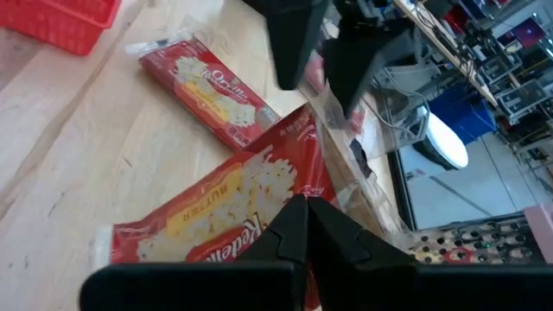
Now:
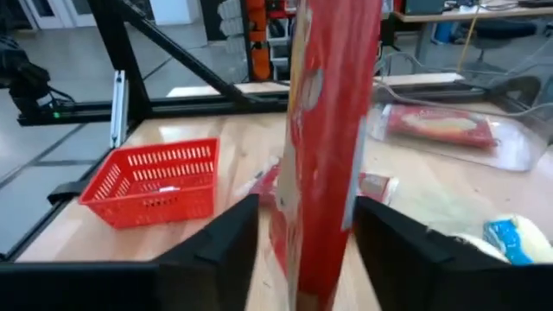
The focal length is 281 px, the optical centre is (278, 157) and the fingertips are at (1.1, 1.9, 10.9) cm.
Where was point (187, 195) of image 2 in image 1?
[60, 16]
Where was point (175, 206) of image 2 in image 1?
[34, 18]
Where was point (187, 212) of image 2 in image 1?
[50, 34]
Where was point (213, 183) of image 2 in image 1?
[107, 24]
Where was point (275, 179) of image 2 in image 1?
[179, 58]
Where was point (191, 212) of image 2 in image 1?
[57, 38]
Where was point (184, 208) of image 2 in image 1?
[48, 28]
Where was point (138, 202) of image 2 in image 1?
out of view
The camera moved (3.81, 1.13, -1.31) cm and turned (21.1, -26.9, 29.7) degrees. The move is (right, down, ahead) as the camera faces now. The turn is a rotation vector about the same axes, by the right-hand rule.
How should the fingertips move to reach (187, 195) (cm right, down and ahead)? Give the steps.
Match in image 1: (60, 16)
Lens distortion: small
Corrected for the turn = (60, 16) rotated by (-21.1, 26.9, -29.7) degrees = (219, 207)
Parallax in x = 219 - 187 = 32 px
Pixels from centre = 219 - 278 = -59 px
Depth = (focal length · move right - pixels from centre · move ahead) / parallax = (281 · 3.81 - (-59) · (-1.31)) / 32 = (1070.61 - 77.29) / 32 = 993.32 / 32 = 31.0 cm
Right of the camera = (x - centre x) · depth / focal length = (187 - 278) · 31.0 / 281 = -10.0 cm
Down from the camera = (y - centre y) · depth / focal length = (195 - 157) · 31.0 / 281 = 4.2 cm
Offset = (right, down, depth) - fingertips = (-10.0, 4.2, 31.0) - (1.1, 1.9, 10.9) = (-11.1, 2.3, 20.1) cm
Would the fingertips close on that exact spot? no
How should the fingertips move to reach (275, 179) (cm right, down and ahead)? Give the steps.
Match in image 1: (179, 58)
Lens distortion: small
Corrected for the turn = (179, 58) rotated by (-21.1, 26.9, -29.7) degrees = (305, 189)
Parallax in x = 305 - 275 = 30 px
Pixels from centre = 305 - 278 = 27 px
Depth = (focal length · move right - pixels from centre · move ahead) / parallax = (281 · 3.81 - 27 · (-1.31)) / 30 = (1070.61 - (-35.37)) / 30 = 1105.98 / 30 = 36.9 cm
Right of the camera = (x - centre x) · depth / focal length = (275 - 278) · 36.9 / 281 = -0.4 cm
Down from the camera = (y - centre y) · depth / focal length = (179 - 157) · 36.9 / 281 = 2.9 cm
Offset = (right, down, depth) - fingertips = (-0.4, 2.9, 36.9) - (1.1, 1.9, 10.9) = (-1.5, 1.0, 26.0) cm
Would the fingertips close on that exact spot? no
